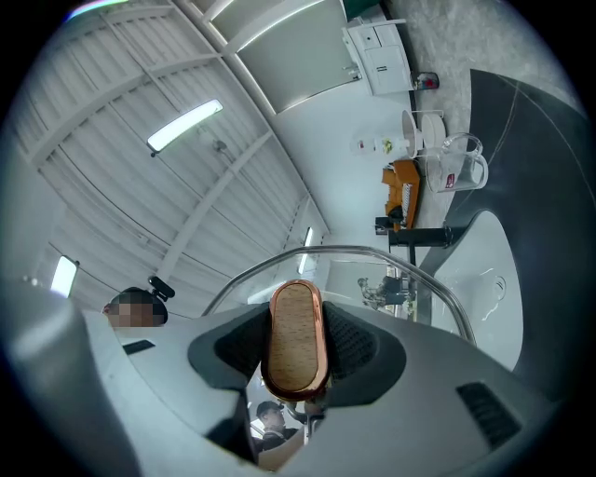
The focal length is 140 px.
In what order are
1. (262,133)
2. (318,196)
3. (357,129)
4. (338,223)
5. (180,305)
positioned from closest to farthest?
(180,305) < (357,129) < (262,133) < (318,196) < (338,223)

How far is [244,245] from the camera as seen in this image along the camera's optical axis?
7.284ft

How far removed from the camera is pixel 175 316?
1.236 meters

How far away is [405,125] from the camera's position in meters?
1.224

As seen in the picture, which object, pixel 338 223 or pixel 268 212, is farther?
pixel 338 223

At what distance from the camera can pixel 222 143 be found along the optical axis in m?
1.470

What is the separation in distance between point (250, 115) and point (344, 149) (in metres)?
2.012

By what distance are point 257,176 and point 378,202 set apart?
304.2 cm

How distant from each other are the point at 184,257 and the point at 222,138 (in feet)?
6.106

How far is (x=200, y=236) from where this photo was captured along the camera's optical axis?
1620mm

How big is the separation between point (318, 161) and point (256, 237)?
2182mm

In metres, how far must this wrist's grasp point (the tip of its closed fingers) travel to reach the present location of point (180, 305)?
2.024

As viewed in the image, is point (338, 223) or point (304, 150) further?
point (338, 223)

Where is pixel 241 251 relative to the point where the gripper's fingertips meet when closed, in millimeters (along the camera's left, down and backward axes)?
(894, 205, -2065)

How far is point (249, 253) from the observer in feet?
7.546

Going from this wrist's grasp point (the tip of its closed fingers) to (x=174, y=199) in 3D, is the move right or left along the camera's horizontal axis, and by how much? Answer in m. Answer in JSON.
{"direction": "left", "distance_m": 1.455}

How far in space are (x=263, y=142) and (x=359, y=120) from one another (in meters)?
1.829

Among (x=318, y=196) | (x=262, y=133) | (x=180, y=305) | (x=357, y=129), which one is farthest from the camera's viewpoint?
(x=318, y=196)

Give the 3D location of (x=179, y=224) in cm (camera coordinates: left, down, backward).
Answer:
(141.7, -12.1, -139.4)

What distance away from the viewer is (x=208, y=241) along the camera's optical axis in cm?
170.5

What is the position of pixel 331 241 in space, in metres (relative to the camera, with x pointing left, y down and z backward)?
(-1.196, 0.237, -4.938)

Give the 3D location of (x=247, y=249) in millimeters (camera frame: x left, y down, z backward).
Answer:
(839, 235, -2264)

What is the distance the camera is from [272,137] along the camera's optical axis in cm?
258.4

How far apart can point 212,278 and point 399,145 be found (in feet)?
9.850

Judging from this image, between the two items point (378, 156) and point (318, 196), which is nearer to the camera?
point (378, 156)

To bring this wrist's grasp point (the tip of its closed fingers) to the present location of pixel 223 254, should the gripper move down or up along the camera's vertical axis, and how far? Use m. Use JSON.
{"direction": "down", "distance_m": 0.232}

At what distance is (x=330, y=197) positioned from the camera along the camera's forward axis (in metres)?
3.801
